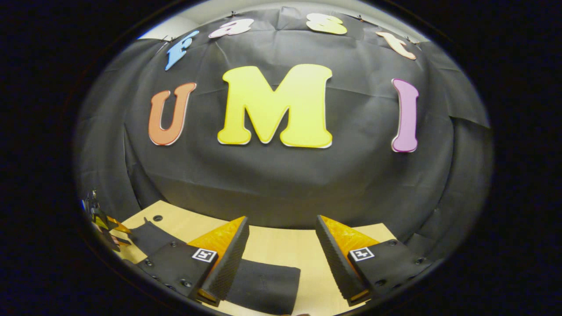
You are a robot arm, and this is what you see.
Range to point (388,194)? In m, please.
It's about 0.421 meters away.

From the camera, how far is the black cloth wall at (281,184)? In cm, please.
Roughly 44.2 centimeters from the viewpoint.

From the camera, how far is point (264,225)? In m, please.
The depth is 0.508 meters.

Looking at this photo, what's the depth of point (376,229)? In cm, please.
43.8 centimeters.

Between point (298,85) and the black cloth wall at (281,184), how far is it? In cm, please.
Just about 36.1 centimeters.

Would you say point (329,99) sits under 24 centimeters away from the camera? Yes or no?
no

